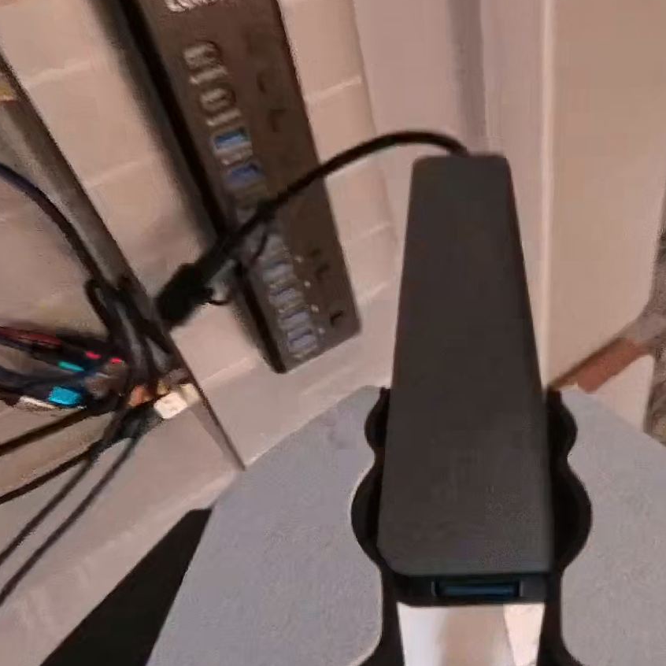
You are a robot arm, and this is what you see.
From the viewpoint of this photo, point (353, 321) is 0.33 m away.
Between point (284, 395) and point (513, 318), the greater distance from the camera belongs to point (284, 395).
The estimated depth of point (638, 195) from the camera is 0.44 m.
